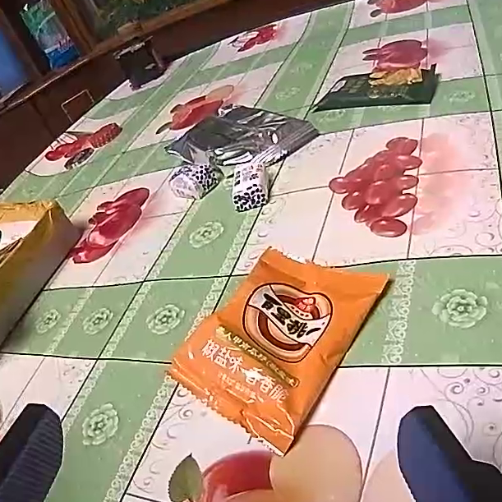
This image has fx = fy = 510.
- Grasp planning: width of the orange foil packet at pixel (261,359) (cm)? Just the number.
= 5.4
